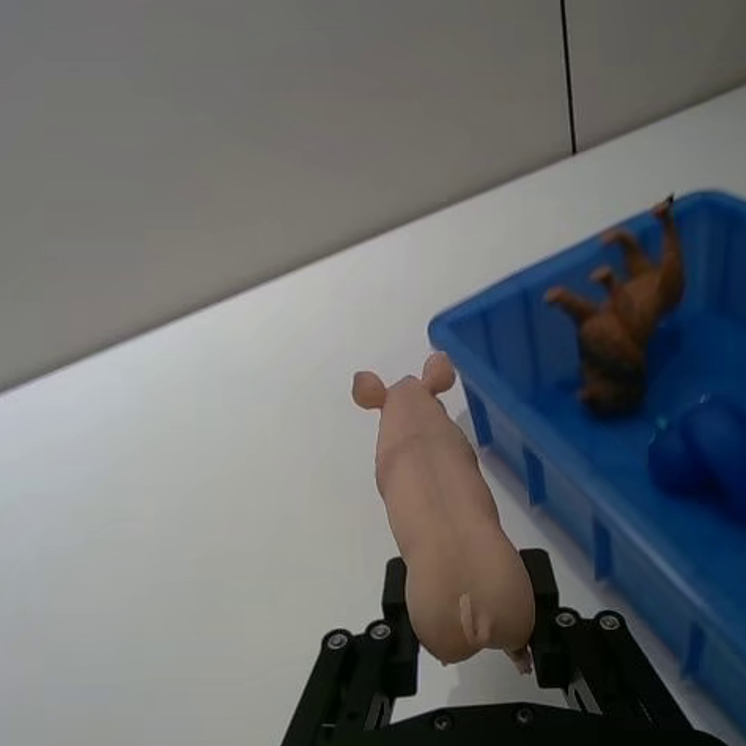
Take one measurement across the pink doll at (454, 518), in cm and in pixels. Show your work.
Real size ≈ 2.7 cm
Edges: (393, 535), (496, 508)
Apparent size = √((496 - 393)² + (535 - 508)²) = 106 px
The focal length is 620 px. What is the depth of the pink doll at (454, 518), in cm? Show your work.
Distance = focal length × real size / apparent size = 620 × 2.7 / 106 = 15.8 cm
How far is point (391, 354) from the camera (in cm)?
38.5
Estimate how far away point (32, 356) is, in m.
0.425
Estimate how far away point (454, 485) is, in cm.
16.0
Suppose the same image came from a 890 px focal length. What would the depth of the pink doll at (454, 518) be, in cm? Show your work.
Distance = focal length × real size / apparent size = 890 × 2.7 / 106 = 22.7 cm
